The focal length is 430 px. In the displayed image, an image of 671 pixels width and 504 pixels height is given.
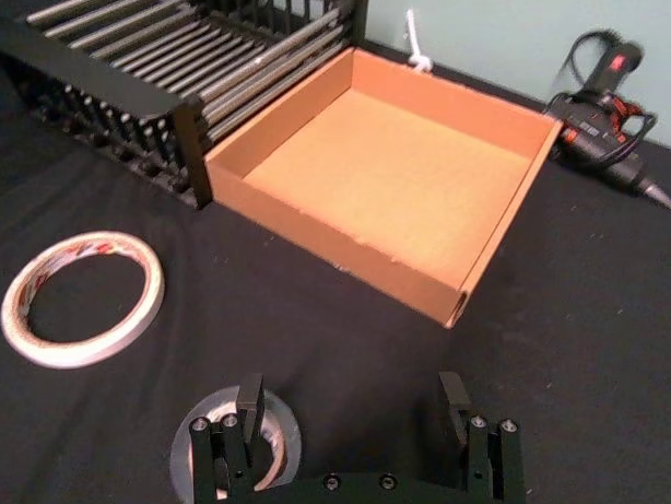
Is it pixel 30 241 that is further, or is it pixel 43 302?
pixel 30 241

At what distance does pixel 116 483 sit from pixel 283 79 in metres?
0.295

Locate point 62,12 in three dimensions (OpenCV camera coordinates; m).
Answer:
(-0.233, -0.205, 0.367)

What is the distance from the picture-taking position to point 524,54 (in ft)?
1.397

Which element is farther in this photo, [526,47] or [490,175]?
[526,47]

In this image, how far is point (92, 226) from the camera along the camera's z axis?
30.9 cm

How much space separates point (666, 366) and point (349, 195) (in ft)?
0.767

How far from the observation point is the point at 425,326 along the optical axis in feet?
0.875

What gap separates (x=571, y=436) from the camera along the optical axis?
227 millimetres

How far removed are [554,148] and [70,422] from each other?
0.403 meters

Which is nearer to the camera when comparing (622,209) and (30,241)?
(30,241)

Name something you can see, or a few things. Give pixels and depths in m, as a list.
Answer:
- silver tape (289, 426): 0.218 m
- white tape (82, 301): 0.270 m

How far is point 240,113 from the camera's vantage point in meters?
0.316

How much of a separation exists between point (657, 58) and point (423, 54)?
8.69 inches

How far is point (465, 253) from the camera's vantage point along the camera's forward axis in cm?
30.3

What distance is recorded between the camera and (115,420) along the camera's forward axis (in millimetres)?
225

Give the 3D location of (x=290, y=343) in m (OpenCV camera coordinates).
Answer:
(-0.027, 0.055, 0.256)

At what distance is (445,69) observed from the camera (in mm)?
470
